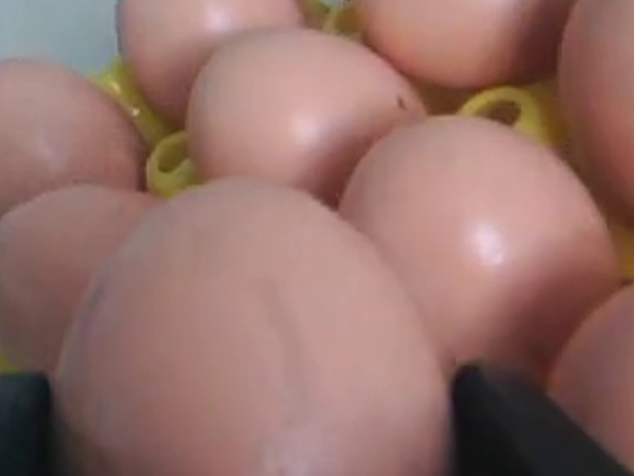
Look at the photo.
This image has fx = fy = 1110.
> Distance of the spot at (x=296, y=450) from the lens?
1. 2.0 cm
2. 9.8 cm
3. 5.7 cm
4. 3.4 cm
2
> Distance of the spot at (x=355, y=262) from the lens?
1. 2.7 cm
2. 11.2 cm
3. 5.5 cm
2
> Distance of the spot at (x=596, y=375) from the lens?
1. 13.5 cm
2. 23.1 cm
1
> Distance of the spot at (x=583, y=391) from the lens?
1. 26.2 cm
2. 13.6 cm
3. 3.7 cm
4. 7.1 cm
2
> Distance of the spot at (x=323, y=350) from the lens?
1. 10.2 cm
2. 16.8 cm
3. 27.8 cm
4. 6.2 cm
1
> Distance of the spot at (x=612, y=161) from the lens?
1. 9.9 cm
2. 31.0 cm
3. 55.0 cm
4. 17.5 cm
4
